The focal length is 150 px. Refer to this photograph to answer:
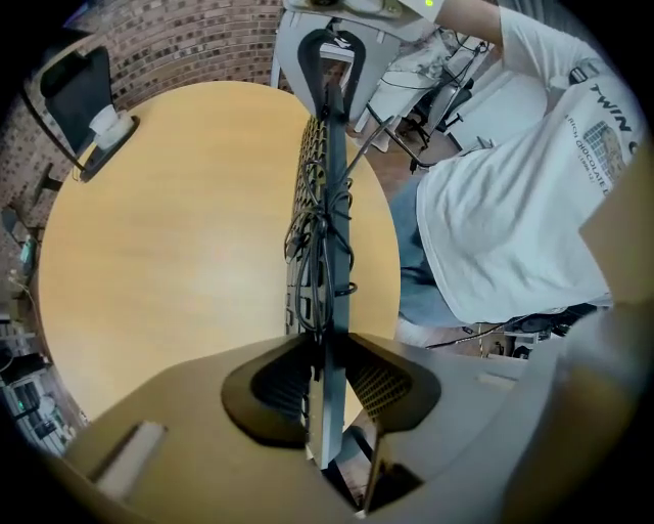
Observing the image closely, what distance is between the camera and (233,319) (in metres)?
0.182

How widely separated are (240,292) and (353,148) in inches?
13.82

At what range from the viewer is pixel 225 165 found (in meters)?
0.209

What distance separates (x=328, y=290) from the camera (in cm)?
9.8

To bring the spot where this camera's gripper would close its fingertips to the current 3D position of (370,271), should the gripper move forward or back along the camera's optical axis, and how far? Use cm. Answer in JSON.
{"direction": "forward", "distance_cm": 14.4}

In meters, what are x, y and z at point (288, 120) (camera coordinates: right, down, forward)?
(-0.081, -0.301, 0.261)

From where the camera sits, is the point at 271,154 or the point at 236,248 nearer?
the point at 236,248

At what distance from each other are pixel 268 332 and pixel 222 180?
9.57 inches

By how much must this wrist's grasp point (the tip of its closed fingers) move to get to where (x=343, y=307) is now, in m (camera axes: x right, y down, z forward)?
(0.004, -0.021, -0.008)

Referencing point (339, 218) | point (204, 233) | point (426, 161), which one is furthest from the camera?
point (426, 161)

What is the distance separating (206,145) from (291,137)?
0.537 feet

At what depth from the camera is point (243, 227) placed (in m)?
0.205

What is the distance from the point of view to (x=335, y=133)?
0.123 m

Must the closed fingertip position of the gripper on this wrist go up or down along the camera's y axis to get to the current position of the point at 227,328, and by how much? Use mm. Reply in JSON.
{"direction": "down", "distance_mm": 39}

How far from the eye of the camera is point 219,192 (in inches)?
7.91

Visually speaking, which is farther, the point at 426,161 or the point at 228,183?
the point at 426,161

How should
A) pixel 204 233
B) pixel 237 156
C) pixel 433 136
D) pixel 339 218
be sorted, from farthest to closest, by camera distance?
pixel 433 136 → pixel 237 156 → pixel 204 233 → pixel 339 218

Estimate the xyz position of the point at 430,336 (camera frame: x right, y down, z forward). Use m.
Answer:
(1.005, 0.739, 1.233)

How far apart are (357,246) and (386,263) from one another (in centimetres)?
6.6

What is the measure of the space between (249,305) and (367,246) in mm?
206

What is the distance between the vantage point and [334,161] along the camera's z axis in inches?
4.48

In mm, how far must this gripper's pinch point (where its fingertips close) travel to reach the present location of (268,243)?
157

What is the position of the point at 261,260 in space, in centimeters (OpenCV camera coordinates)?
(-9.1, 0.1, 20.6)

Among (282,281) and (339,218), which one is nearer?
(339,218)

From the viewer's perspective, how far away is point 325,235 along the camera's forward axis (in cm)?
10.2

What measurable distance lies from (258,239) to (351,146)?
280mm

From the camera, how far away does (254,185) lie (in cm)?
21.9
